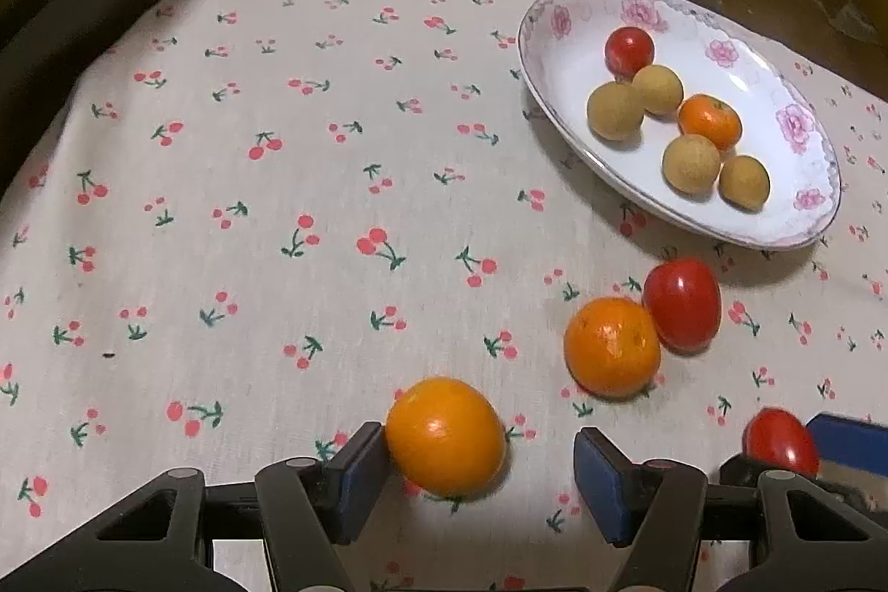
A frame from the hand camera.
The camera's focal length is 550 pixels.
Pulled directly away from the camera, would the tan fruit at (690, 164) lead the way ahead of the orange at (443, 431)?

Yes

To move the cherry-print cloth at (310, 197) toward the frame edge it is already nearest, should the wrist yaw left or right?

Right

Cropping in from just one edge, from which edge, bottom or top, would the tan fruit at (690, 164) survive longer than the red fruit at (682, 292)?

Bottom

Should the photographer's focus distance for the tan fruit at (690, 164) be set nearer or farther compared with that for the orange at (443, 431)?

Farther

Going from the bottom of the image toward the top, which do you get to later: the orange at (443, 431) or the red fruit at (682, 292)?

The red fruit

